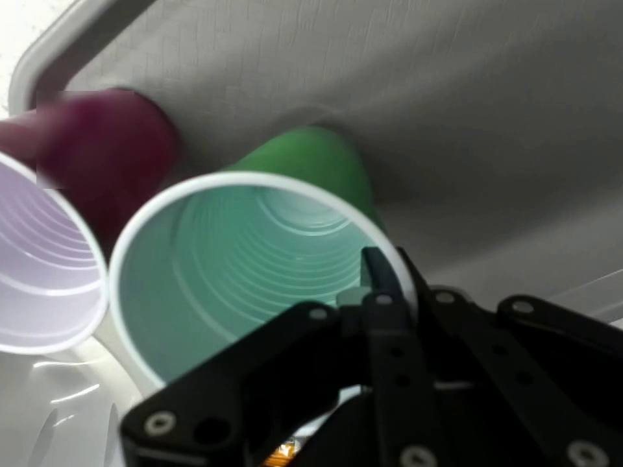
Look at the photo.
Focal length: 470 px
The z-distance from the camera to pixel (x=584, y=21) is 21.5 cm.
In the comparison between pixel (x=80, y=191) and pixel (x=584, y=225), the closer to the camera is pixel (x=80, y=191).
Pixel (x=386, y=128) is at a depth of 24.9 cm.
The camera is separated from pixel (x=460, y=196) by 26.6 cm.
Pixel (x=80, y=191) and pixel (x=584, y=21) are 22.4 cm apart.
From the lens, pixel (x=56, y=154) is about 16.3 cm away.
